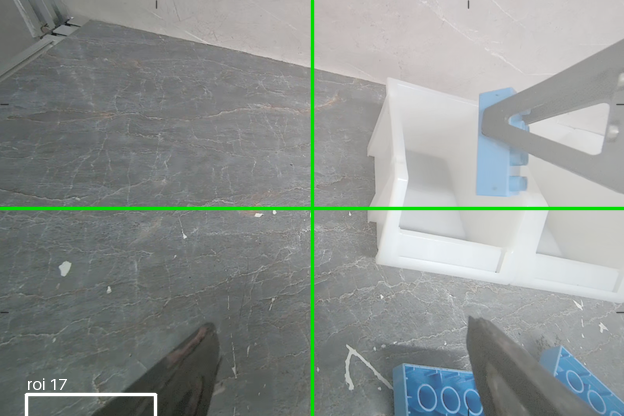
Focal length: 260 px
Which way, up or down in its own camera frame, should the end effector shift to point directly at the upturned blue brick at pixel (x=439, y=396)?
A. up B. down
B. down
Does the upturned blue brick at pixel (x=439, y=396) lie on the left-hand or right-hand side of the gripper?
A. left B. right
B. right
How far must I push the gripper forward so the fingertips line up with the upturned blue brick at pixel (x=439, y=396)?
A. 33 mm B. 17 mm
A. 33 mm
